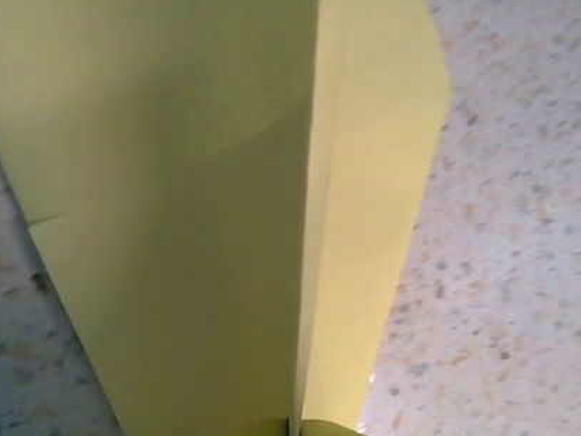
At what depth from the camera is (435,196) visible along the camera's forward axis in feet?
0.428

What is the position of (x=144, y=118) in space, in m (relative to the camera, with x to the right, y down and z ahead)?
(-0.026, -0.018, 0.101)

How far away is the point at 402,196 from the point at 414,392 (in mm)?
45

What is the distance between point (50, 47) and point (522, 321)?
0.124m

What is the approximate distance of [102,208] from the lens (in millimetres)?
96

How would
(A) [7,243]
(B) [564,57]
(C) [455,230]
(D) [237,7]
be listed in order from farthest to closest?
(B) [564,57]
(C) [455,230]
(D) [237,7]
(A) [7,243]

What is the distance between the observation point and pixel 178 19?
105mm

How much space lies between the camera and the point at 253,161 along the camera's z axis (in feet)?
0.362

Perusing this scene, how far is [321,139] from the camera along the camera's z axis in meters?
0.119

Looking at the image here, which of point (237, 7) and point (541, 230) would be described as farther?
point (541, 230)

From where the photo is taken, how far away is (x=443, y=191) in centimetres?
13.2

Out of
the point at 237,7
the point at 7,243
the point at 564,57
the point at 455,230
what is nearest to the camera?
the point at 7,243

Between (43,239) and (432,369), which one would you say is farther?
(432,369)

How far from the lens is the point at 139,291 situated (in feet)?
0.319

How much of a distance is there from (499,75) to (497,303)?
5.8cm

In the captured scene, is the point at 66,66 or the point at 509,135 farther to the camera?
the point at 509,135

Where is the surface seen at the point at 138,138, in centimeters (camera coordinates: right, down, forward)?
(-2.7, -1.4, 10.0)

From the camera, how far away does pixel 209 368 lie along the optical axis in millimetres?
102

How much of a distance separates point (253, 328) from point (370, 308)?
0.028 metres

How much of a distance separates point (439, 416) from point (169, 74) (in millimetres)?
96

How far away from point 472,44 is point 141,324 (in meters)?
0.103

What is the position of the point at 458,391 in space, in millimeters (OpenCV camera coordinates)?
(40, 41, 130)

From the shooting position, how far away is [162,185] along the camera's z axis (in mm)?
101
